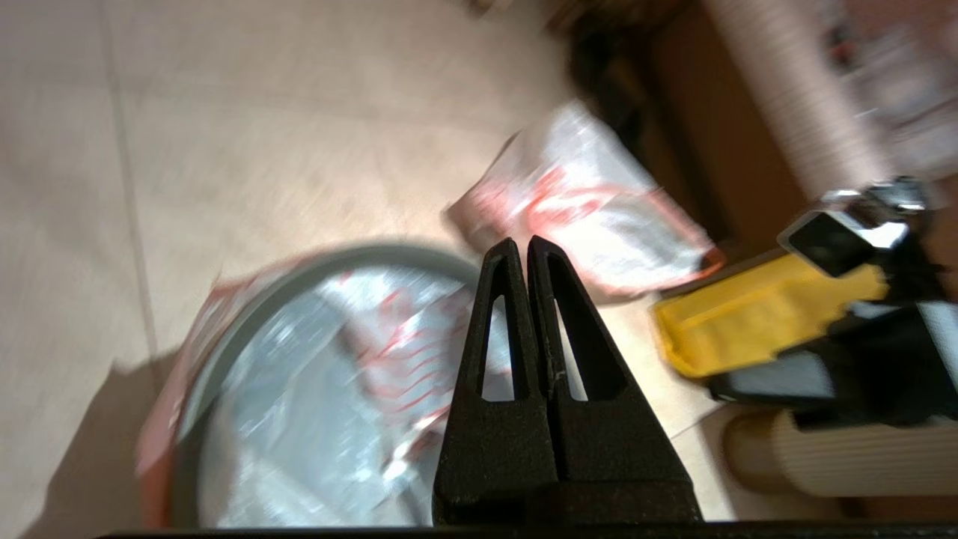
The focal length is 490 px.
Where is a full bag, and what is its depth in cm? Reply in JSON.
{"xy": [592, 201], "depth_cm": 71.3}
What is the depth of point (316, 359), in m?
0.296
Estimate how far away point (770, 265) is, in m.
0.776
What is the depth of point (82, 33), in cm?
56.4
